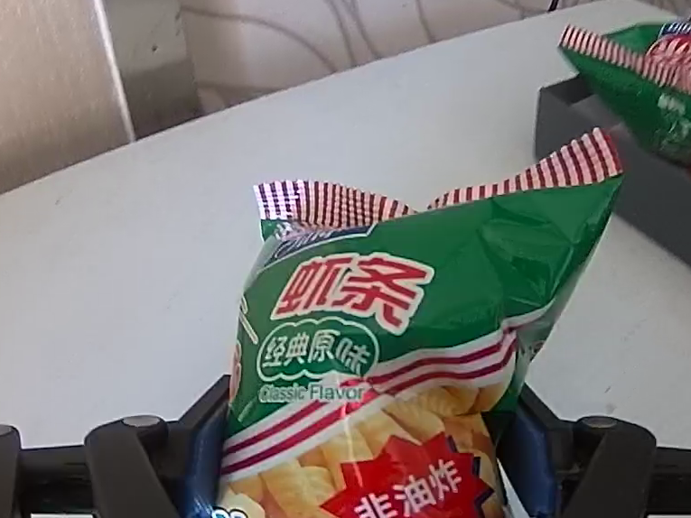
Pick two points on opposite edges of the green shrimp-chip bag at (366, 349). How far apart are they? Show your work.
Actual size ≈ 5.7 cm
Opposite edges: (238, 323), (521, 382)
Apparent size = √((521 - 238)² + (382 - 323)²) = 289 px
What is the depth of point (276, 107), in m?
0.416
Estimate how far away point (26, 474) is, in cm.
8.7
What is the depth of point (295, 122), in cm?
40.1
